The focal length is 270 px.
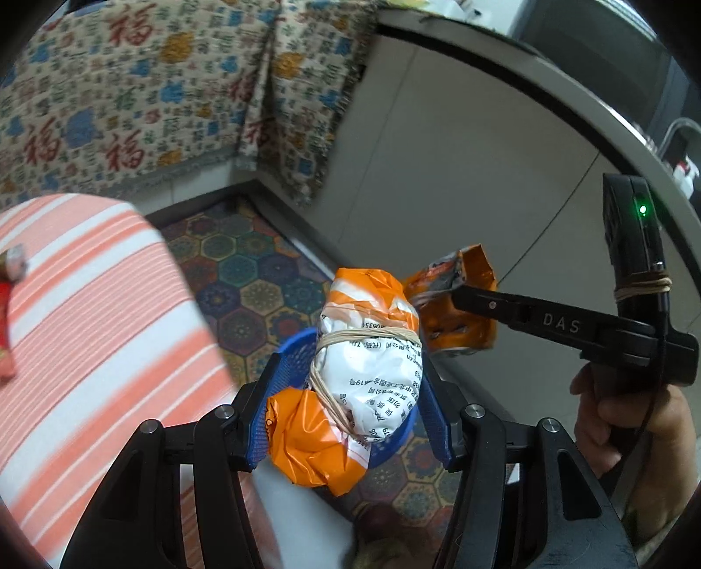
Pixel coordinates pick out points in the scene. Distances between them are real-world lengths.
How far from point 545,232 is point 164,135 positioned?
3.022 ft

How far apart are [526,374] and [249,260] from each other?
86.1 cm

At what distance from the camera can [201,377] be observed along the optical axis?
6.48 inches

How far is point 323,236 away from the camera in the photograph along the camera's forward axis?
904 millimetres

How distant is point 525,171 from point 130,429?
66.5cm

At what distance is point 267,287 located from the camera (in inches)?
31.87

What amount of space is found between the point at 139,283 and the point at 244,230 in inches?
32.16

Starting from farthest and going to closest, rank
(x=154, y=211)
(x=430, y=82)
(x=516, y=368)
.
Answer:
(x=154, y=211) > (x=516, y=368) > (x=430, y=82)

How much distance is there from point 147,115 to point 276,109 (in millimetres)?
369

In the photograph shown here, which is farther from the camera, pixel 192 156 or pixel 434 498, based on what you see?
pixel 192 156

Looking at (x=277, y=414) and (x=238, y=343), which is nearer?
(x=277, y=414)

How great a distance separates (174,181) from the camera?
633mm

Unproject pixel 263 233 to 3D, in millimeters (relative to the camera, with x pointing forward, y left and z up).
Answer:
(962, 300, 235)

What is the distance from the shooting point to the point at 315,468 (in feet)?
0.26

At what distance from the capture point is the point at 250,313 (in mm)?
741

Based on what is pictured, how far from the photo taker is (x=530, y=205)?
1.446 feet

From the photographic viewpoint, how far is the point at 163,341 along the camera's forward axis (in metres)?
0.17

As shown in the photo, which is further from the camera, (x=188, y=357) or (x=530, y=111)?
(x=530, y=111)

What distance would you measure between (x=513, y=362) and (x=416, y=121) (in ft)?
1.95

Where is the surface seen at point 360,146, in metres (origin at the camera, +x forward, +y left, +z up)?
(0.654, -0.041, 0.399)

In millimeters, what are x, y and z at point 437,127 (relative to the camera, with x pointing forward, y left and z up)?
(501, -202, 375)

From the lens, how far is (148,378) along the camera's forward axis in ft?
0.48

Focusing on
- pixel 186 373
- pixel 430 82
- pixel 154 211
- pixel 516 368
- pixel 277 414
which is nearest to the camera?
pixel 277 414
